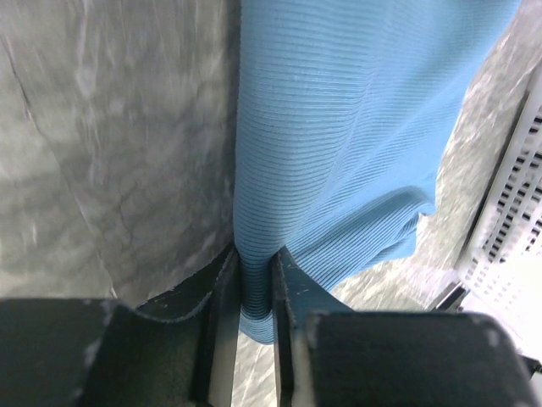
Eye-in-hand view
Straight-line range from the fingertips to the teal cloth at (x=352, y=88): 3 inches.
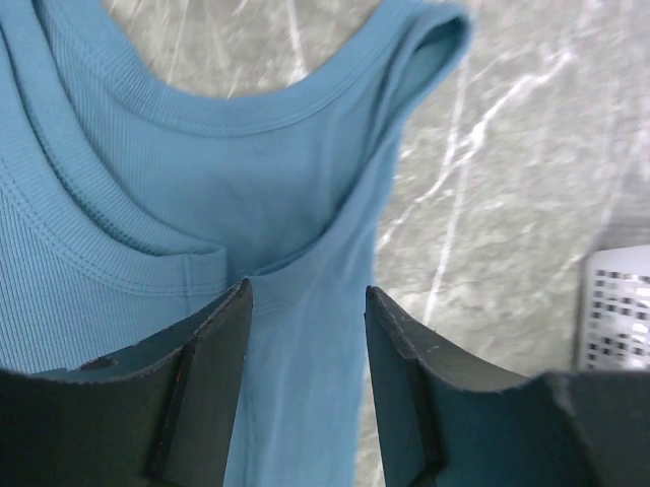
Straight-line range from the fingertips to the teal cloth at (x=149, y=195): 4 inches.
